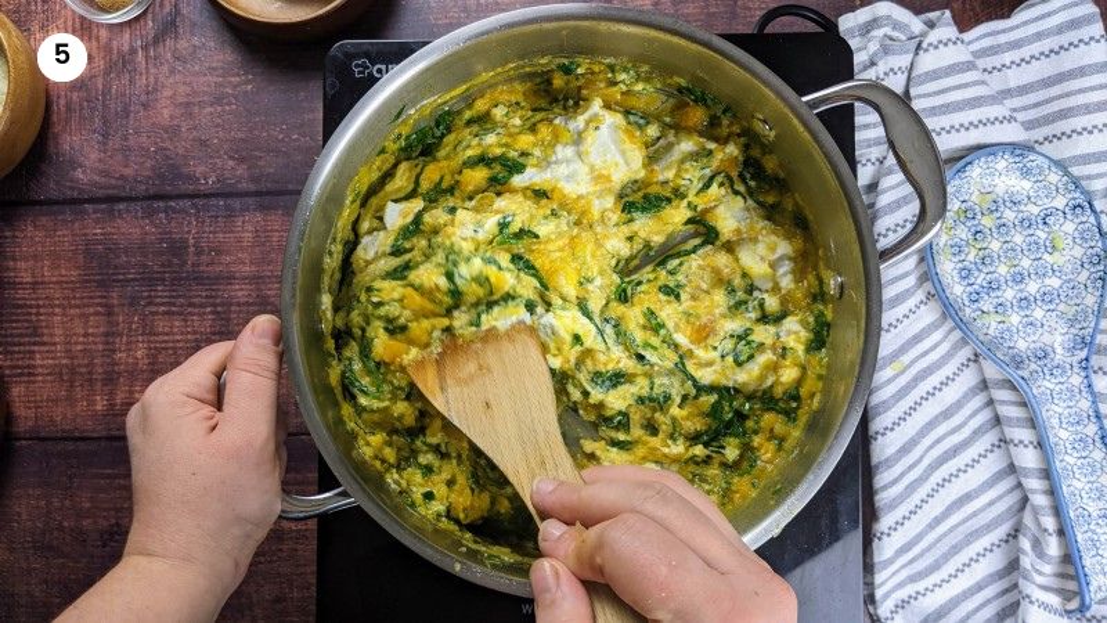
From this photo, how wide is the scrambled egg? 237 millimetres
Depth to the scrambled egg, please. 720 millimetres
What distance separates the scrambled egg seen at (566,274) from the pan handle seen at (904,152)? 169 millimetres
